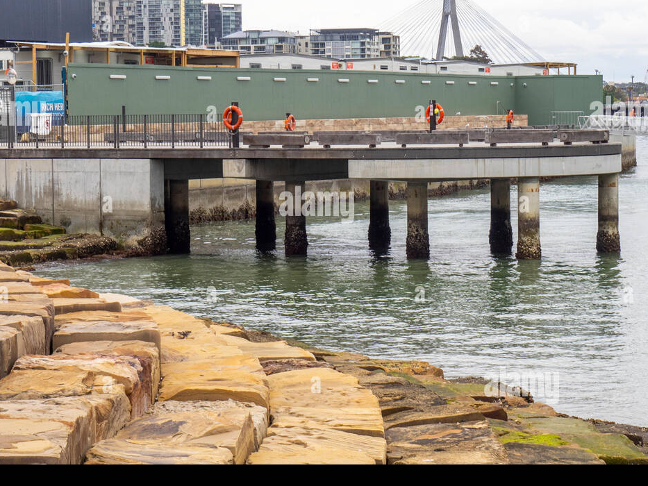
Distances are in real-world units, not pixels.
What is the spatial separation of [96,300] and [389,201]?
46109 millimetres

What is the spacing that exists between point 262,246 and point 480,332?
593 inches

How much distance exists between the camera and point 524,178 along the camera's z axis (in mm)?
31796

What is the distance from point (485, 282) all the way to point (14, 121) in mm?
20434

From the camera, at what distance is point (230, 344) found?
42.1 feet

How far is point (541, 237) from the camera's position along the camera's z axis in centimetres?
3921

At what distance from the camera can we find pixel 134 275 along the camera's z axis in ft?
99.4

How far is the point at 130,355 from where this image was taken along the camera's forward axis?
9697 mm

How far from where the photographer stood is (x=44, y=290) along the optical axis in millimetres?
13301

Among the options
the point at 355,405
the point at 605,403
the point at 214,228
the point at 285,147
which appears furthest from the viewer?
the point at 214,228

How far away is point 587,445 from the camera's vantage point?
10990mm

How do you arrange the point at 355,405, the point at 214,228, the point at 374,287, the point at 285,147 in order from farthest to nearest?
the point at 214,228
the point at 285,147
the point at 374,287
the point at 355,405

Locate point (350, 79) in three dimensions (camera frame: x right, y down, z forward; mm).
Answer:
(1591, -9863, 65397)

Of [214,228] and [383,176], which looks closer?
[383,176]

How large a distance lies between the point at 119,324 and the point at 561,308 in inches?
620

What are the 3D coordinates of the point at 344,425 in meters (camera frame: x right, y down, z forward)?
(0.17, 1.53, 9.10)

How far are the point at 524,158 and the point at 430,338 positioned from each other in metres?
10.8

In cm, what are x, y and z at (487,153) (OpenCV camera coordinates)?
(465, -257, 3097)

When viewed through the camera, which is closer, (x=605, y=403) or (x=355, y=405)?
(x=355, y=405)

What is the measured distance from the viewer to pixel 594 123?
77.0 metres

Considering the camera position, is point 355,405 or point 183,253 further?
point 183,253

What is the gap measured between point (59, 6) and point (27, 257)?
48410 mm

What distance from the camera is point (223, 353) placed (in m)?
11.7
